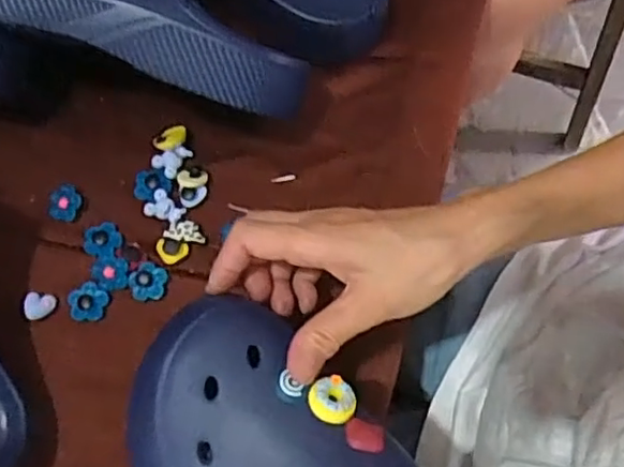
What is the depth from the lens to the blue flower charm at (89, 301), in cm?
43.0
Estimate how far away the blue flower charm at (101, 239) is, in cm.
44.5
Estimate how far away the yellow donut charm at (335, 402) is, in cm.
33.6
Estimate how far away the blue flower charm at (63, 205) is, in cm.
45.4
